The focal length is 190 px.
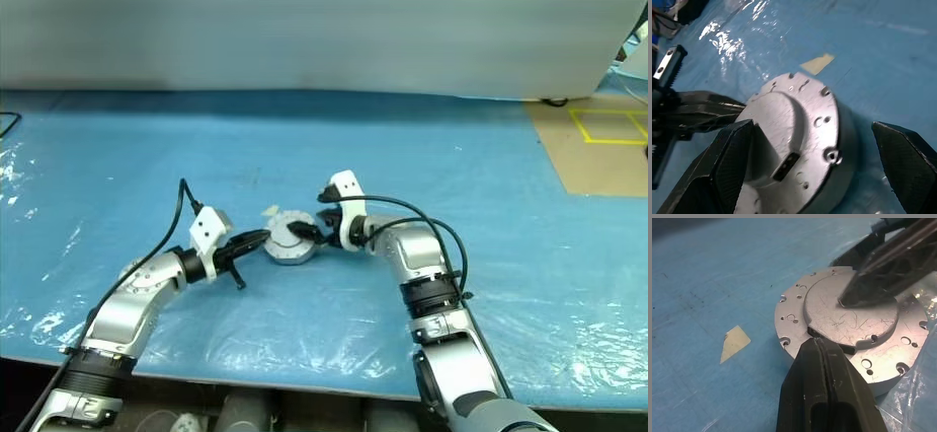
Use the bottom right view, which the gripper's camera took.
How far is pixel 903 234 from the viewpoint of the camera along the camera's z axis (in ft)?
0.32

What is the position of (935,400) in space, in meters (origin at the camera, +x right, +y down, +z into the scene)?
(0.093, 0.050, 0.121)

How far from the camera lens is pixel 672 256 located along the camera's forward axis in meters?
0.28

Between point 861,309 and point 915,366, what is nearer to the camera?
point 861,309

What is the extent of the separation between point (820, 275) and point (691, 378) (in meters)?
0.13

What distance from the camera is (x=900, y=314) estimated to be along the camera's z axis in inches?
4.50

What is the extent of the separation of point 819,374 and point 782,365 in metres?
0.08

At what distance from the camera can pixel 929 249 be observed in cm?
9.4

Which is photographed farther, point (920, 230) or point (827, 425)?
point (920, 230)

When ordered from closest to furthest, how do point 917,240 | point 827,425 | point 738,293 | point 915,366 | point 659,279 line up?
point 827,425, point 917,240, point 915,366, point 738,293, point 659,279

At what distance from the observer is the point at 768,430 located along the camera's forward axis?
0.11 m

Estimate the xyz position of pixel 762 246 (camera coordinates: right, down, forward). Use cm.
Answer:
(-4.7, -11.5, 27.8)

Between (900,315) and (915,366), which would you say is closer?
(900,315)

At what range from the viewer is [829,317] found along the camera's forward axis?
11.1 cm

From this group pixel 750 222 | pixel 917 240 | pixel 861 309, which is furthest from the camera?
pixel 750 222

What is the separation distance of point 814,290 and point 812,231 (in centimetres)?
21.4

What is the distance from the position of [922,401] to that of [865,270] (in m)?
0.09

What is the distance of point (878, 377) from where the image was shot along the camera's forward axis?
0.09m

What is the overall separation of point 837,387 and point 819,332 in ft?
0.16

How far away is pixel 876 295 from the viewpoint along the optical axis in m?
0.11

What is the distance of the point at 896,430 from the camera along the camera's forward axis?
109 millimetres

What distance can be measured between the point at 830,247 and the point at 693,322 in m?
0.20

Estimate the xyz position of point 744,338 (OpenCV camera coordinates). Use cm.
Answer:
(-4.2, 1.2, 16.2)
